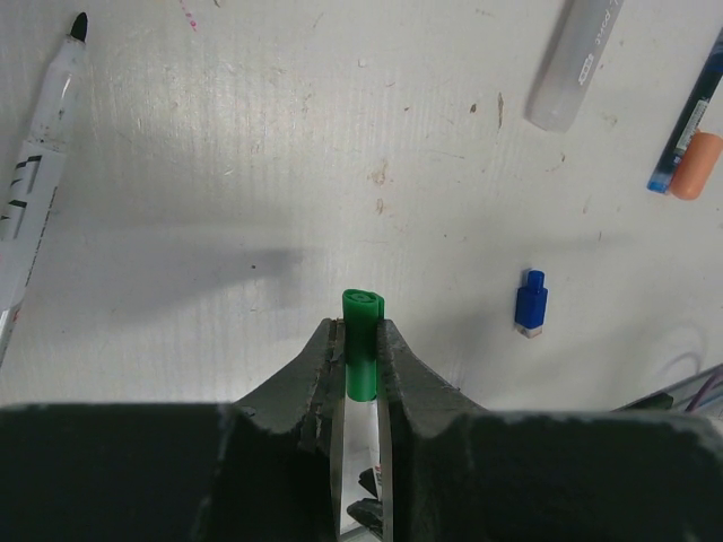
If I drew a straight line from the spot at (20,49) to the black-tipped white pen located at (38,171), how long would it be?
approx. 30 millimetres
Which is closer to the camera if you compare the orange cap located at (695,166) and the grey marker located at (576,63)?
the grey marker
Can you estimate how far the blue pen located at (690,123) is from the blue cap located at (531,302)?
approx. 155 millimetres
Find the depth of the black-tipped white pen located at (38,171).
approx. 116 millimetres
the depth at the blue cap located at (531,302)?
approx. 250 millimetres
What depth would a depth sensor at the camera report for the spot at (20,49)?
approx. 112 millimetres
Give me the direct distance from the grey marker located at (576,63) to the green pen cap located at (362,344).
approx. 160 millimetres
